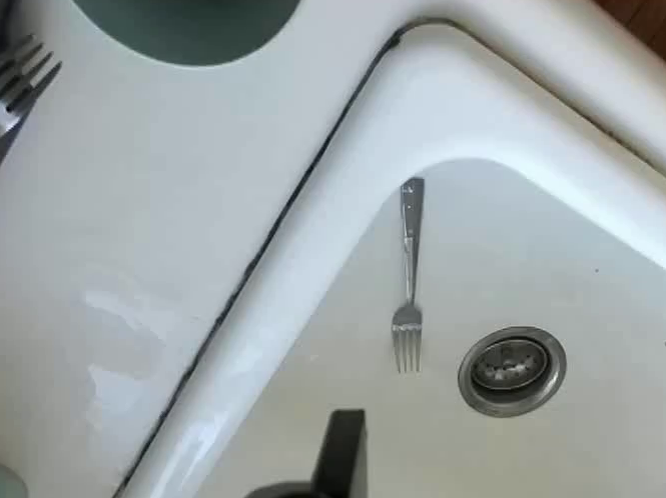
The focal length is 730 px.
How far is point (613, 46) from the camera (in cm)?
41.3
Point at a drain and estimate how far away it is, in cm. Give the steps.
Location: (514, 363)
Endpoints: (459, 372), (564, 372)
Size in pixels = 564 - 459 = 105 px
Real size: about 11.0 cm
Distance = focal length * real size / size in pixels = 730 * 11.0 / 105 = 76.5 cm
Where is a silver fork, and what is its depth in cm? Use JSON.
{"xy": [407, 320], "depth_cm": 68.9}
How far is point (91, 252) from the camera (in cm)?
41.8
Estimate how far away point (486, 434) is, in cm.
78.2
